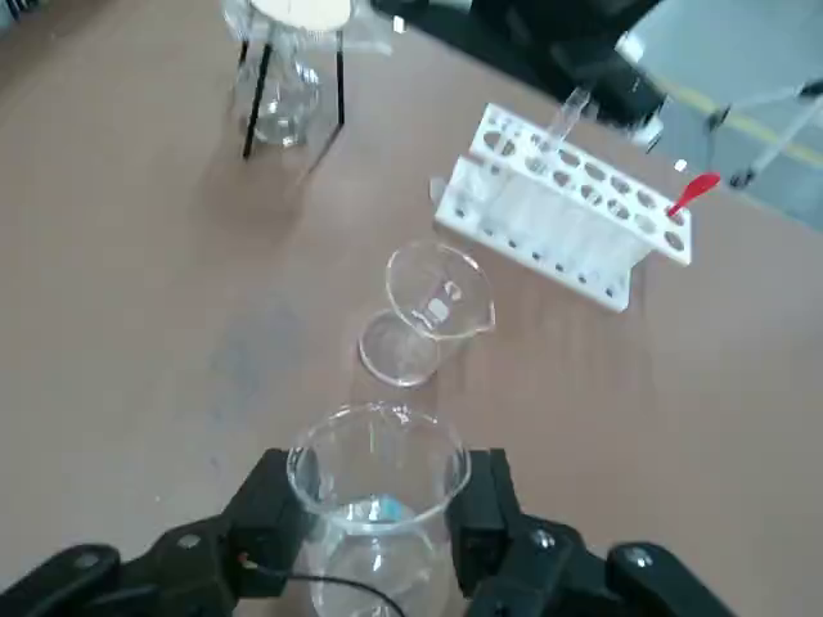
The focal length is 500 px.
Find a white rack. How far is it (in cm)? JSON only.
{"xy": [542, 202], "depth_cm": 45.9}
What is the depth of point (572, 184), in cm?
43.7
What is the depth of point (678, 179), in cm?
68.3
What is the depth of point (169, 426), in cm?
32.9
